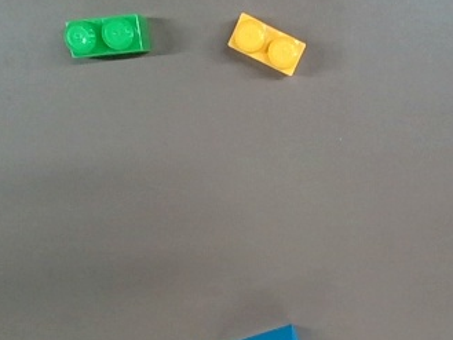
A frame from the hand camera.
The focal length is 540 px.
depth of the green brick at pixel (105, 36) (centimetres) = 44.5
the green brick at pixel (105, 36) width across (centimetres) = 3.1
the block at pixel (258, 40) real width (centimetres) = 3.2
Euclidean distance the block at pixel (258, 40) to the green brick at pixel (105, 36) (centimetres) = 12.8
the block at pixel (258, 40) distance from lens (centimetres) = 45.6
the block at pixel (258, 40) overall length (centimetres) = 6.1
